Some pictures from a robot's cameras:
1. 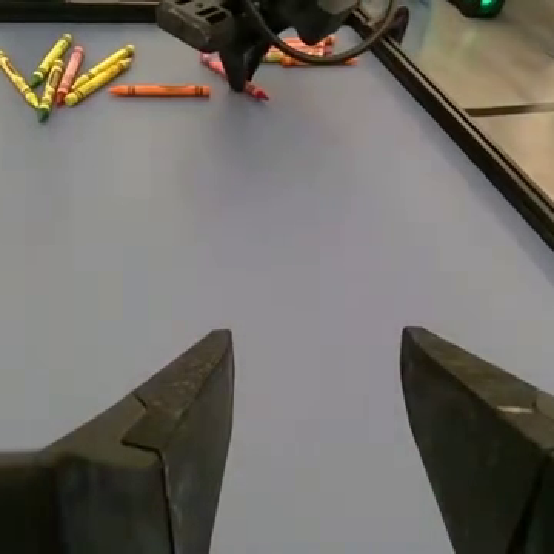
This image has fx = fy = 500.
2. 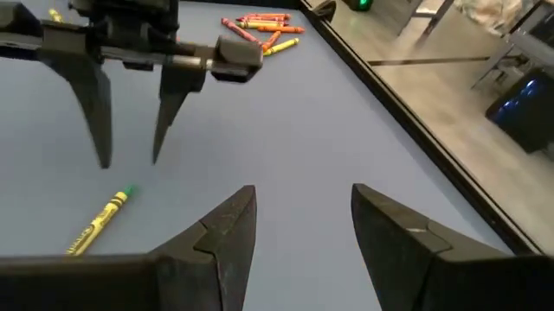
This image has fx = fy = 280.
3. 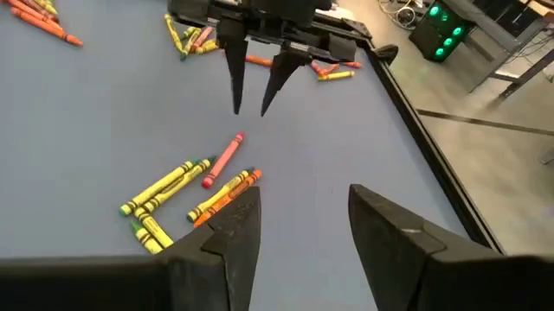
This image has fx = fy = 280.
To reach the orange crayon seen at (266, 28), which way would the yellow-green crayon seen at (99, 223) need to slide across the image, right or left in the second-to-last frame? right
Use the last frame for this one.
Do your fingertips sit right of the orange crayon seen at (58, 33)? yes
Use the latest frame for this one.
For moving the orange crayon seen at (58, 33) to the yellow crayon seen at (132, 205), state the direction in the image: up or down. down
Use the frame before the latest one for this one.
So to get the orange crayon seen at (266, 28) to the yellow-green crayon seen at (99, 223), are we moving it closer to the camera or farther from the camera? closer
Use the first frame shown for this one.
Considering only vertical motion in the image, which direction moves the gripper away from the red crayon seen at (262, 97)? down
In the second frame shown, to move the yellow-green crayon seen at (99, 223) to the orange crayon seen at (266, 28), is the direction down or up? up
